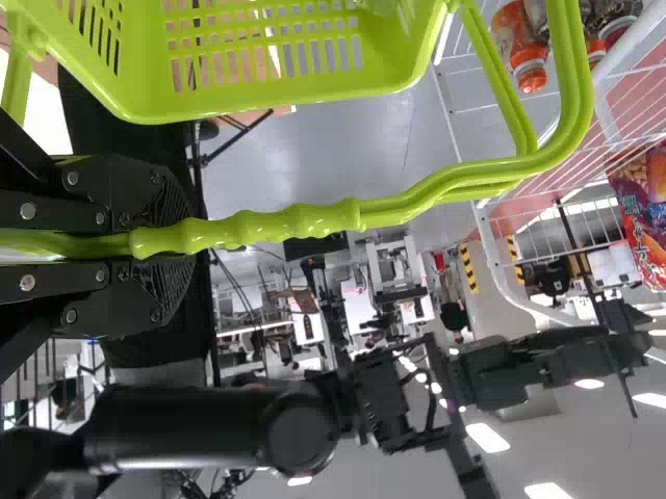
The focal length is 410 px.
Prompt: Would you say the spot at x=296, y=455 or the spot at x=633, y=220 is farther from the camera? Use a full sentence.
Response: Comparing the spot at x=296, y=455 with the spot at x=633, y=220, the object at greater depth is the spot at x=633, y=220.

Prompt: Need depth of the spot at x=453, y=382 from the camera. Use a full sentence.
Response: The spot at x=453, y=382 lies at roughly 15.4 inches from the camera.

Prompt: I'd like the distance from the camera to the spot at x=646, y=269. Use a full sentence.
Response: The estimated depth of the spot at x=646, y=269 from the camera is 23.3 inches.

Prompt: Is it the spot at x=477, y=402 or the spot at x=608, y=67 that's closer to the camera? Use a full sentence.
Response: Of the spot at x=477, y=402 and the spot at x=608, y=67, the lower depth value goes to the spot at x=608, y=67.

